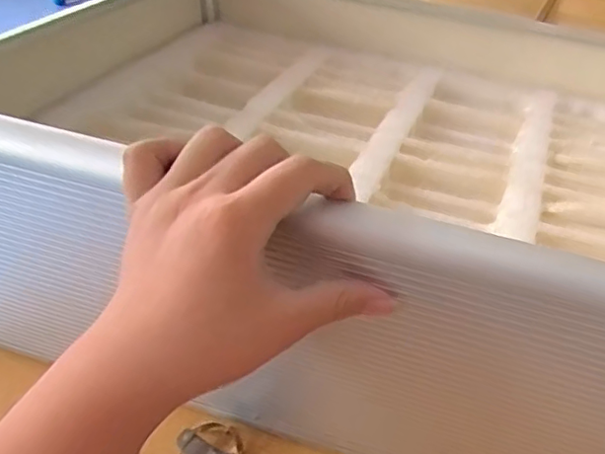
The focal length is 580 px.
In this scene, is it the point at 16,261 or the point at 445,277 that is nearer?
the point at 445,277

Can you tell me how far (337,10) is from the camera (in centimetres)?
63.5

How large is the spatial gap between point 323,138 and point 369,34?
0.210 meters

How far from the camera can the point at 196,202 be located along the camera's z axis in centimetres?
25.8

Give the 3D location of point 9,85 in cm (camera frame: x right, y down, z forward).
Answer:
(-20.5, -10.0, 45.7)

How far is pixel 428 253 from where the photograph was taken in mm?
356

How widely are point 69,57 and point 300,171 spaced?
31.8 cm

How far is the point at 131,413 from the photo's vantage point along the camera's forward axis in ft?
0.798

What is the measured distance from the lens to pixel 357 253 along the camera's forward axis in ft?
1.118

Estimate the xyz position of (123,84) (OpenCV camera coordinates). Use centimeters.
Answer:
(-14.9, -12.2, 53.5)

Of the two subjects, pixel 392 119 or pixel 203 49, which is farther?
pixel 203 49

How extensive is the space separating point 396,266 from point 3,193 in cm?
27.8

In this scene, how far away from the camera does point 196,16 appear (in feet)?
2.081

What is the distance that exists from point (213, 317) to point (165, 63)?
1.286 ft

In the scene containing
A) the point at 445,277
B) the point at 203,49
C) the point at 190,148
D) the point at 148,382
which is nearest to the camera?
the point at 148,382

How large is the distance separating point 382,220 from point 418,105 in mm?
220

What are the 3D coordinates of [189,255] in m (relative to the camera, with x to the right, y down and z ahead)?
(-0.044, 0.012, 0.244)

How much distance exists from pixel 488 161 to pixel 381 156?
0.284ft

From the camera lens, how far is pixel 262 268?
25.0cm

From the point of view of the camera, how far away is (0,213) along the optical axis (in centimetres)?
44.3

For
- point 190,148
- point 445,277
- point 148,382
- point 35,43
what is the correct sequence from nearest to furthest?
point 148,382
point 190,148
point 445,277
point 35,43

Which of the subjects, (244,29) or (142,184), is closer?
(142,184)

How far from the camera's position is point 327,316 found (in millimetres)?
269
